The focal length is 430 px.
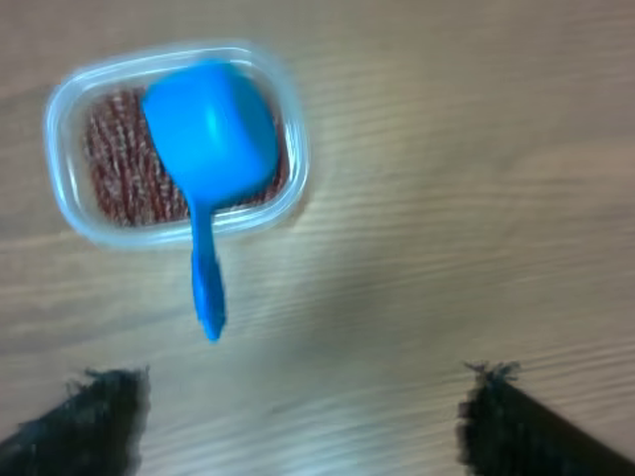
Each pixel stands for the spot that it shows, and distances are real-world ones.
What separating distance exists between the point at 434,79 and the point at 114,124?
24.2cm

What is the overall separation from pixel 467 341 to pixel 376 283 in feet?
0.29

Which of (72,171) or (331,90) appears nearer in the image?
(72,171)

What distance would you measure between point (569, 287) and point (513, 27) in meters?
0.22

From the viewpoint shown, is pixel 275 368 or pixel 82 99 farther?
pixel 275 368

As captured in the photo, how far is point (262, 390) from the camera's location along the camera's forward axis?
0.34 m

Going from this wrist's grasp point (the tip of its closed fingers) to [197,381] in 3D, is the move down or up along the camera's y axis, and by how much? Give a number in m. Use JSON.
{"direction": "down", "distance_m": 0.080}

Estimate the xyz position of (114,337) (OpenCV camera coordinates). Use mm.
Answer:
(-161, 79, 336)

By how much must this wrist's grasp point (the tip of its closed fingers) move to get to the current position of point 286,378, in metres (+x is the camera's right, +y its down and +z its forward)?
(-0.023, 0.078, 0.248)

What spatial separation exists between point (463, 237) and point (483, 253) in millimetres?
21

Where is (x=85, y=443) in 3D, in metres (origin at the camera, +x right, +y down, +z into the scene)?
(-0.039, 0.034, 0.070)

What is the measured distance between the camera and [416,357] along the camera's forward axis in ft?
1.14

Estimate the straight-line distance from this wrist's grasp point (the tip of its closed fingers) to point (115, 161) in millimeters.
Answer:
239

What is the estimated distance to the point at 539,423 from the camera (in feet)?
0.23

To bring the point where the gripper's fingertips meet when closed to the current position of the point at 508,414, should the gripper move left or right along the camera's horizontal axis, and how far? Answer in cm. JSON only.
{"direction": "right", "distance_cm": 3.7}

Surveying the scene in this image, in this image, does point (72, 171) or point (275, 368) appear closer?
point (72, 171)

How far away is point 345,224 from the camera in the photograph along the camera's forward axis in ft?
1.13

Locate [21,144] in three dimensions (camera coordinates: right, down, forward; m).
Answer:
(-0.232, -0.073, 0.330)

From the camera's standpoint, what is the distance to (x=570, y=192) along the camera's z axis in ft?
1.15

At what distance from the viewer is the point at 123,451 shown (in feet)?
0.28

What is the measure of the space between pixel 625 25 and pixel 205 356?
0.43 m

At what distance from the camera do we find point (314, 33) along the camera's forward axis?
0.34 m

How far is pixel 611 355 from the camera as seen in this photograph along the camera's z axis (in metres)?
0.35

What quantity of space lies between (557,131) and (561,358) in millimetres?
186

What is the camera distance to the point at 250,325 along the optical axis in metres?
0.34
